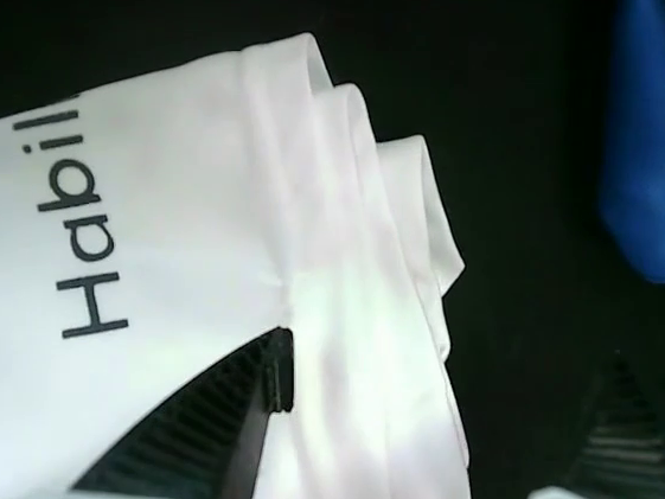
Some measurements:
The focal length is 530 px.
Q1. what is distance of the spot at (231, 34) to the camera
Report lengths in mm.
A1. 153

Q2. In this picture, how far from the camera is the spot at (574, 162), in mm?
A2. 152

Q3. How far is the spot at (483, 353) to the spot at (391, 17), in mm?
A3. 102

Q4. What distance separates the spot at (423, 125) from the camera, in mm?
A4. 153

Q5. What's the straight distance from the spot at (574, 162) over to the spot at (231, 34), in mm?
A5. 103

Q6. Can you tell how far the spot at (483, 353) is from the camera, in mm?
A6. 164

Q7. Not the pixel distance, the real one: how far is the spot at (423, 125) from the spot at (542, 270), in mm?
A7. 55

